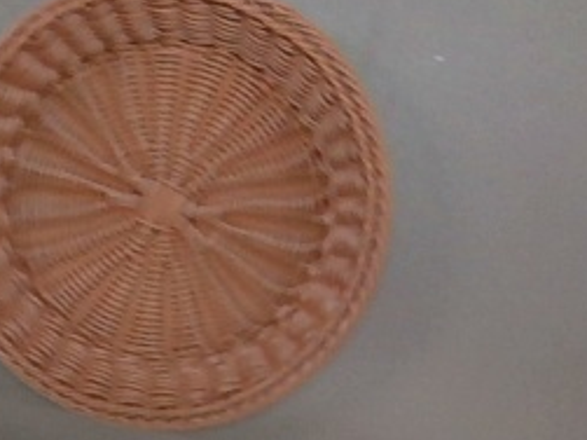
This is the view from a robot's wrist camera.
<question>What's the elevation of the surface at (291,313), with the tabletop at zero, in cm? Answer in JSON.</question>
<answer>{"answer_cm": 2.6}</answer>
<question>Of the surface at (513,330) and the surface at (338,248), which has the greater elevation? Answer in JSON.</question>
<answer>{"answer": "surface at (338,248)"}</answer>
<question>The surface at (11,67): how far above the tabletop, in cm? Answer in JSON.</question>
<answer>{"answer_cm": 4.6}</answer>
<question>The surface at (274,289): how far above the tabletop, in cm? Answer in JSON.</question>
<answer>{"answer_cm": 1.6}</answer>
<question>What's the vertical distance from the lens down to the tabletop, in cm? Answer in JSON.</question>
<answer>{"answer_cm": 64.3}</answer>
